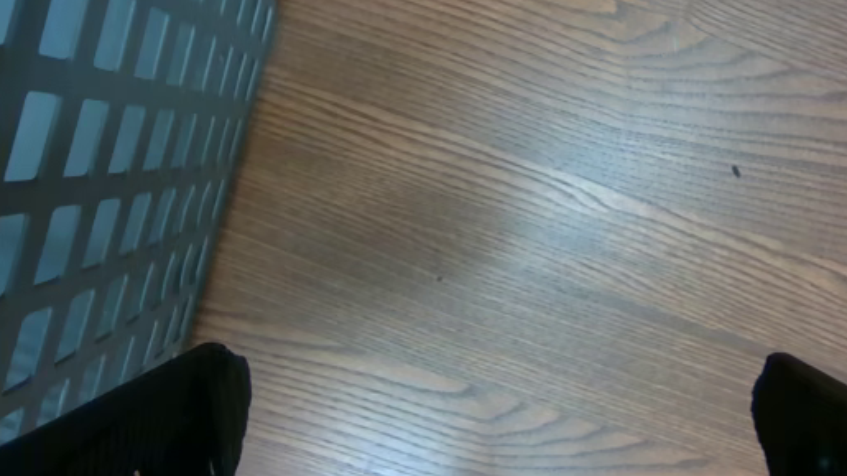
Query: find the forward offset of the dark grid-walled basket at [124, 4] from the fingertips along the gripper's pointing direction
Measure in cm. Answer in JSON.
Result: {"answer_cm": 11.8}
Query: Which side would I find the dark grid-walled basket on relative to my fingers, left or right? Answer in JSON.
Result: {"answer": "left"}
